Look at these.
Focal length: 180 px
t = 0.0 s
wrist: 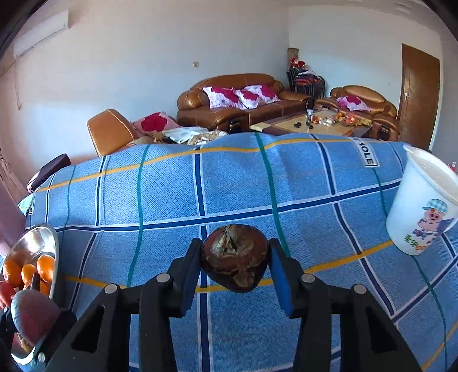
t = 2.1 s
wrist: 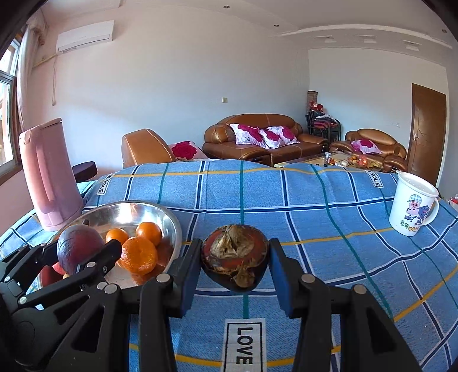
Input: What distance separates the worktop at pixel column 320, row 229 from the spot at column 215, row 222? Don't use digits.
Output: seventeen centimetres
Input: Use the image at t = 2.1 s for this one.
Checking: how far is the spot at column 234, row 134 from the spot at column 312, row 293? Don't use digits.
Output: two hundred fifty-two centimetres
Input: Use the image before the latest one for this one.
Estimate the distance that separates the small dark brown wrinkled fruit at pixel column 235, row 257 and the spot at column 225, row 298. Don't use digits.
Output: six centimetres
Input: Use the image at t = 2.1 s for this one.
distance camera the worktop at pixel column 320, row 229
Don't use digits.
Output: twenty-six centimetres
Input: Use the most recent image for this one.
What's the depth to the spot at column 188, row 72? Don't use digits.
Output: two hundred twenty-three centimetres
